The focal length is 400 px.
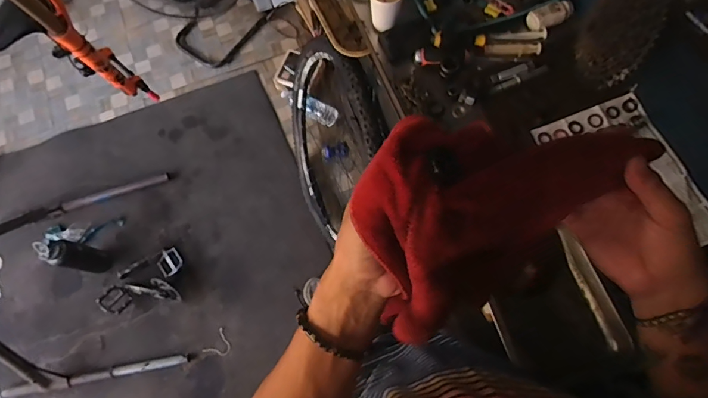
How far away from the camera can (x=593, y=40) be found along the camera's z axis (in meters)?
0.709

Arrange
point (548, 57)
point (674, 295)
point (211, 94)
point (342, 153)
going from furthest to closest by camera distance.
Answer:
point (211, 94), point (342, 153), point (548, 57), point (674, 295)

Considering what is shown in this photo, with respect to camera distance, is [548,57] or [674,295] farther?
[548,57]

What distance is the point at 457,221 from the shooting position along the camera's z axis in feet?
0.883

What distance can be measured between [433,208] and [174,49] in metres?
2.027

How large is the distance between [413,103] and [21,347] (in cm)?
171.6

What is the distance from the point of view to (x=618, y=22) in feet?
2.141

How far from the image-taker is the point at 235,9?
2.033m

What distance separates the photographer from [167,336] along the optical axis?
1540mm

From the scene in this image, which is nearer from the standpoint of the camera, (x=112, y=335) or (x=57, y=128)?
(x=112, y=335)

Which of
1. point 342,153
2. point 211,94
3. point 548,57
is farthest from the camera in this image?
point 211,94

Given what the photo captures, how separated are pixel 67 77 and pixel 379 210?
2198 millimetres

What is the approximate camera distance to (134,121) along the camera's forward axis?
184.5 cm

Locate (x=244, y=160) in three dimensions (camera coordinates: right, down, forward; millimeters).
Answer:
(-454, -159, 1672)

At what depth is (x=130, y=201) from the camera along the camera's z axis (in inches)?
65.92

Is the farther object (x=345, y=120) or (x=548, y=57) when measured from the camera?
(x=345, y=120)

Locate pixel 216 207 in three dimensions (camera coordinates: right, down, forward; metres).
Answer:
(-0.563, 0.035, 1.653)

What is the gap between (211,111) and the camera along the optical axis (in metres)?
1.801

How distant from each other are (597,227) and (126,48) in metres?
2.182

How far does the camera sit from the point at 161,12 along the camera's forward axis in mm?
1932

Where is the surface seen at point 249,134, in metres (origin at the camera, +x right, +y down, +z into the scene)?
(-0.455, -0.278, 1.760)

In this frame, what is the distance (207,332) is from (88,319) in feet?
1.450

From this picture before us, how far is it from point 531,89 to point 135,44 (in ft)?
6.255
